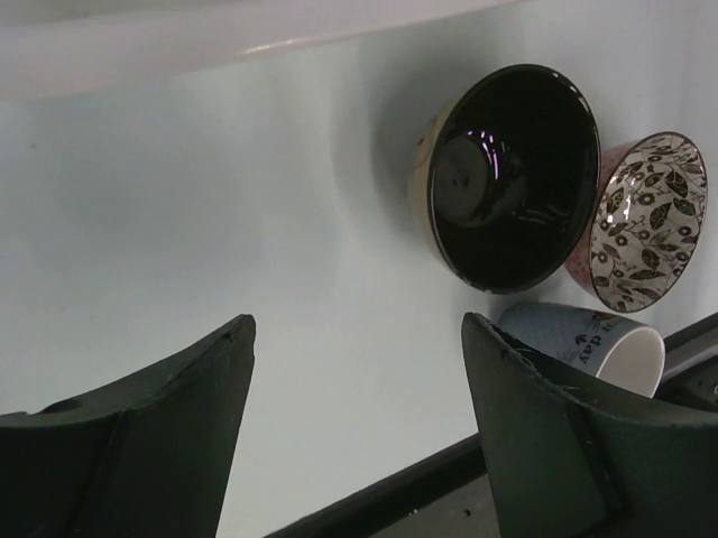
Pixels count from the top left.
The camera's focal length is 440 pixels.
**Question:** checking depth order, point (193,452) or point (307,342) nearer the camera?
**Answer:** point (193,452)

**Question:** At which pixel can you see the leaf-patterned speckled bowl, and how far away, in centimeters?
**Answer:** (651,219), 32.1 centimetres

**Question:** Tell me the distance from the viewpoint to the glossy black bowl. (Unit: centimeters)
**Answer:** 26.1 centimetres

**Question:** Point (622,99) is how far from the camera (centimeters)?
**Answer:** 31.4 centimetres

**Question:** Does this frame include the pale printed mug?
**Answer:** yes

